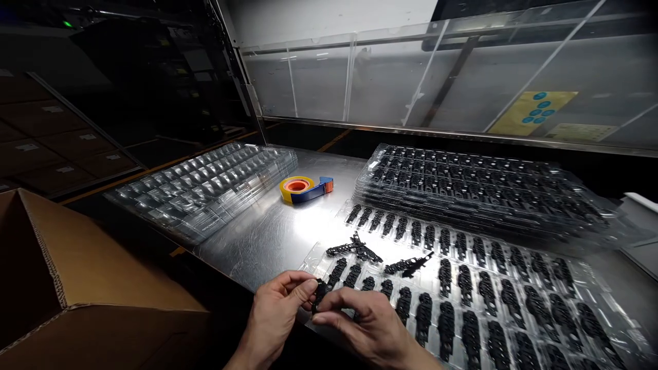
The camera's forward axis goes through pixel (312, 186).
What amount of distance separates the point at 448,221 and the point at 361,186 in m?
0.237

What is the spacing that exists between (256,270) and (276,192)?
0.324 meters

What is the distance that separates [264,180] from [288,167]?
131 millimetres

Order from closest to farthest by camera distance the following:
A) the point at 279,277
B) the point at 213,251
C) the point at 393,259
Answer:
the point at 279,277 → the point at 393,259 → the point at 213,251

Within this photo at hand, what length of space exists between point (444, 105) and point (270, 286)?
2.347ft

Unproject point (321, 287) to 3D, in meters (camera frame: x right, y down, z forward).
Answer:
(0.013, 0.205, 0.247)

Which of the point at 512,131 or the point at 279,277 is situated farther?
the point at 512,131

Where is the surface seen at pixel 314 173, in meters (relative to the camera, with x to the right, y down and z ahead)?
(0.004, -0.071, 0.652)

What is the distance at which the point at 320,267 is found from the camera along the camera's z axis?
0.333 metres

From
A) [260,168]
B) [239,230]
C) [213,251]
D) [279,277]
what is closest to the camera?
[279,277]

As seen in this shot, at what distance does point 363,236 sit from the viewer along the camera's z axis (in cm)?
40.3

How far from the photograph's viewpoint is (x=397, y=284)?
0.302 metres

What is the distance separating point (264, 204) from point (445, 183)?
0.527 metres

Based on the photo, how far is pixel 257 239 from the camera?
1.324 ft

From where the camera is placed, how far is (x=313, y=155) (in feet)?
2.494

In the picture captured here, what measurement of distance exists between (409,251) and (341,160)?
49.7cm

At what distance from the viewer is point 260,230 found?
42.8cm

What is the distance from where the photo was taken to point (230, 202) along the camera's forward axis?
43.4 cm

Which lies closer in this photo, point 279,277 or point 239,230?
point 279,277

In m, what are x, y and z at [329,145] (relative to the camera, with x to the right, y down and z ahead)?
(0.246, -0.801, 2.346)

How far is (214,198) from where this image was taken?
40.6 cm

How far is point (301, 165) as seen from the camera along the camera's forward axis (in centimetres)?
70.4

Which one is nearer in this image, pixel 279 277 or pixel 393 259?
pixel 279 277
